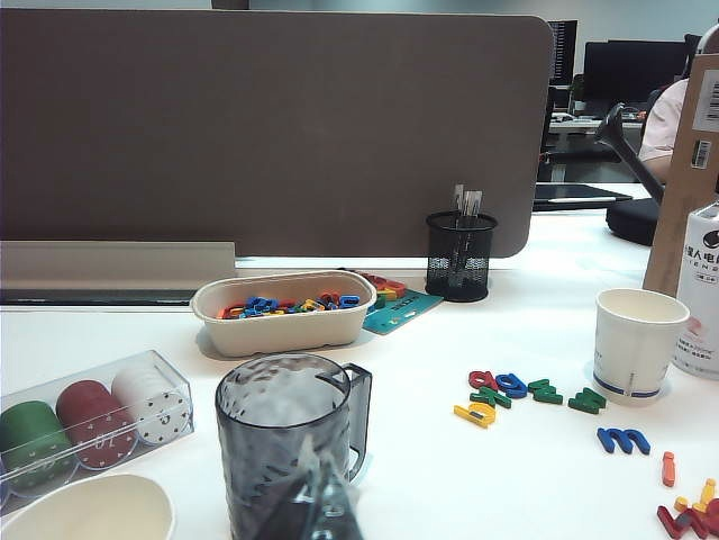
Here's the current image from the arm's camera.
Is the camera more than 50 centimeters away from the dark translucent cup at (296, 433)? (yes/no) no
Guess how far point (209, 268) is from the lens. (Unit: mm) 705 millimeters
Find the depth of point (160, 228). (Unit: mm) 726 millimeters
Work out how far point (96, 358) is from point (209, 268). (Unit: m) 0.221 meters
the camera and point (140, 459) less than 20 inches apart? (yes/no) yes
